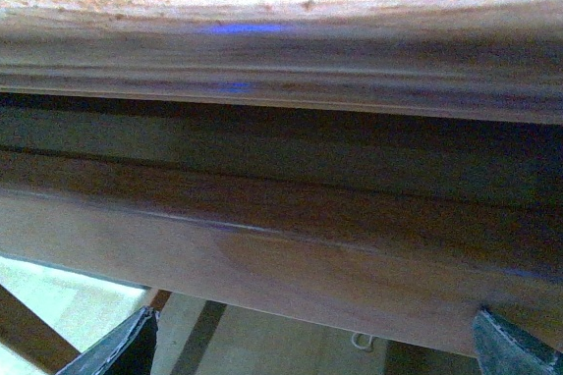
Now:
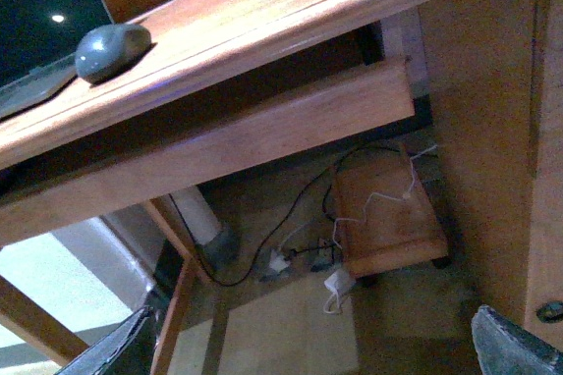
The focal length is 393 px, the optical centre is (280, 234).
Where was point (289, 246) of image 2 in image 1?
hidden
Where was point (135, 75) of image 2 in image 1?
out of view
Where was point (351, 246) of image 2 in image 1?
hidden
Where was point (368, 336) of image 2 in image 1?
out of view
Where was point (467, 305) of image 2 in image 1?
out of view
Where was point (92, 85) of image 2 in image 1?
out of view
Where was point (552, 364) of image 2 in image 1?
on the gripper
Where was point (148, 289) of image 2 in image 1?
hidden
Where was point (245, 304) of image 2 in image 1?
hidden
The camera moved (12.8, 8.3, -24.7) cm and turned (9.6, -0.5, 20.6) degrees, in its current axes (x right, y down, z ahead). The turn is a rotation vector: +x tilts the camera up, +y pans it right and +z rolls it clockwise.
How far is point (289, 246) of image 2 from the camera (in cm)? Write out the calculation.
Same point in image 1: hidden, so can't triangulate
Estimated depth ≈ 116.8 cm
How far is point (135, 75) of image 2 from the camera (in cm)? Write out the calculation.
Same point in image 1: out of view, so can't triangulate
Estimated depth ≈ 32.5 cm
